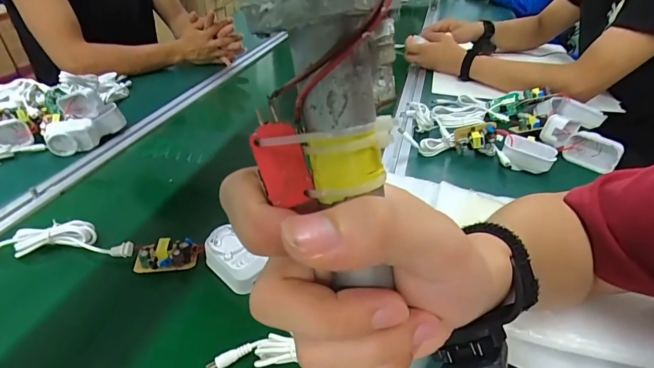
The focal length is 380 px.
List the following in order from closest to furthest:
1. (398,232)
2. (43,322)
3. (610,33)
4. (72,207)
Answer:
(398,232) < (43,322) < (72,207) < (610,33)

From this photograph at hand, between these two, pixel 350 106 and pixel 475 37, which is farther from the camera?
pixel 475 37

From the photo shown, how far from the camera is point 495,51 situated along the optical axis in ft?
3.347

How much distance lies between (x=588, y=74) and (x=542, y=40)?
0.450m

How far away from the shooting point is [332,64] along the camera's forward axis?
10.9 centimetres

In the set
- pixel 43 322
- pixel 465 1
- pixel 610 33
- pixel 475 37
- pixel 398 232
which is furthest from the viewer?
pixel 465 1

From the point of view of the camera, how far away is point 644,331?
30.4 cm

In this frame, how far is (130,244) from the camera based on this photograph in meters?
0.408

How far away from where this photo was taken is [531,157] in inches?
21.56

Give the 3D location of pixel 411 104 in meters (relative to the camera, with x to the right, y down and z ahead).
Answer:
(0.162, -0.152, 0.730)

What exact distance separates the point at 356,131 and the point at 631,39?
2.608 feet

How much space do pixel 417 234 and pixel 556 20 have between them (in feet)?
3.890

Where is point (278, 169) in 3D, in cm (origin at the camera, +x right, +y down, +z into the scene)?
(-1.7, -0.5, 12.9)

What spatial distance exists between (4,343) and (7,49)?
2515mm

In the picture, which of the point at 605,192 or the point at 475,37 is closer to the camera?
the point at 605,192

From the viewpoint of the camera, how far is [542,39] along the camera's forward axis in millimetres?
1071

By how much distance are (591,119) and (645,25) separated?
22.3 cm

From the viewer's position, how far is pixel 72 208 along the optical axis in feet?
1.723

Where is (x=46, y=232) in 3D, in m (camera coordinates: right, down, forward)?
(-0.312, 0.054, 0.422)

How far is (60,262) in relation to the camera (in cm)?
43.0

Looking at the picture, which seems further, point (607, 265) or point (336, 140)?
point (607, 265)

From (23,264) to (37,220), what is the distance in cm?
10.8

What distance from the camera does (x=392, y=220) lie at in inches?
4.49
